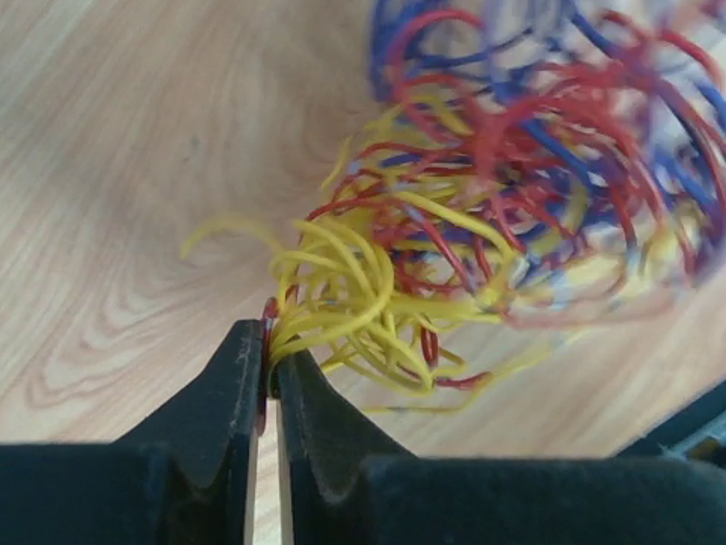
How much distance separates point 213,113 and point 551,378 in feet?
0.483

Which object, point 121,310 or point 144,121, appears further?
point 121,310

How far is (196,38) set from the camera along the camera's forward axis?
17.4 cm

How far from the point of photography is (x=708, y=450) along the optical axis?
0.274 meters

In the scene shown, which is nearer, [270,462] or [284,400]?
[284,400]

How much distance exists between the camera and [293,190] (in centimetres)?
19.6

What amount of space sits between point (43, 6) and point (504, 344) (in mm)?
178

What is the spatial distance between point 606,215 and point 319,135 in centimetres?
8.0

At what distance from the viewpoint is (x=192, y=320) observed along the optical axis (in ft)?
0.685

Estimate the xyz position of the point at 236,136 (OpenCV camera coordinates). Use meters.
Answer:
(-0.037, -0.040, 0.187)

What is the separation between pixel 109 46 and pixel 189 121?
0.030 m

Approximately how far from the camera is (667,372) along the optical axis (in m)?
0.246

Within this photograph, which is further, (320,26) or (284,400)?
(320,26)

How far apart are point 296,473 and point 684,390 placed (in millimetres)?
219

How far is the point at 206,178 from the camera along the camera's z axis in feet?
0.624

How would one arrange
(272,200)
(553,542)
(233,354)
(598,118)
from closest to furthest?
(553,542) < (233,354) < (598,118) < (272,200)

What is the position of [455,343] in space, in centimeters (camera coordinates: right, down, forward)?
(3.0, 2.4, 22.7)

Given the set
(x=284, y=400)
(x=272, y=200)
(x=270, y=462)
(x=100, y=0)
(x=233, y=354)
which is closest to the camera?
(x=284, y=400)

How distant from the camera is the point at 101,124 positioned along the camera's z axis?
0.585 ft

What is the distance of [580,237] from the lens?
0.157 m

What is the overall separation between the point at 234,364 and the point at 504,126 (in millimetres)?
77

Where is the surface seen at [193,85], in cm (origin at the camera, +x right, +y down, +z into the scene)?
(-4.8, -5.3, 17.8)

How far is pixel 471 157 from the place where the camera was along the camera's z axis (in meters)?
0.151
